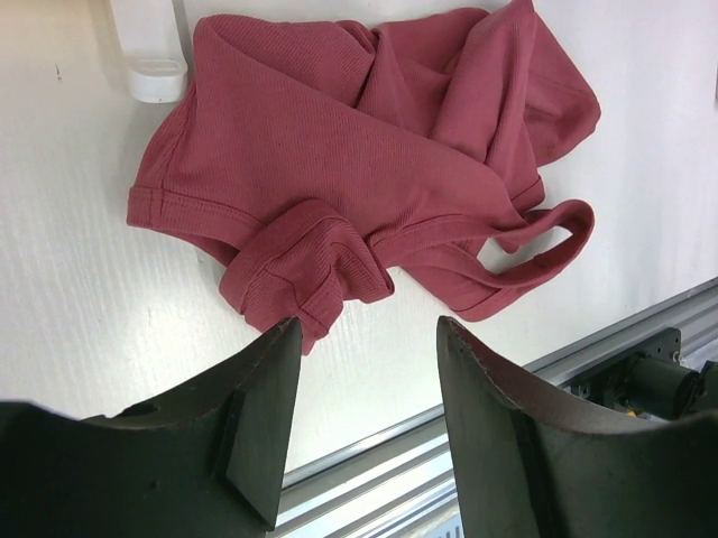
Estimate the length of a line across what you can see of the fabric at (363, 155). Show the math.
Actual span ~ 17.2 cm
Edges: (356, 23), (371, 302)
Apparent span = sqrt((371 - 356)**2 + (302 - 23)**2) = 279 px
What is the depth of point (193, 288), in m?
0.264
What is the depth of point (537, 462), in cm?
5.9
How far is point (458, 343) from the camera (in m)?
0.114
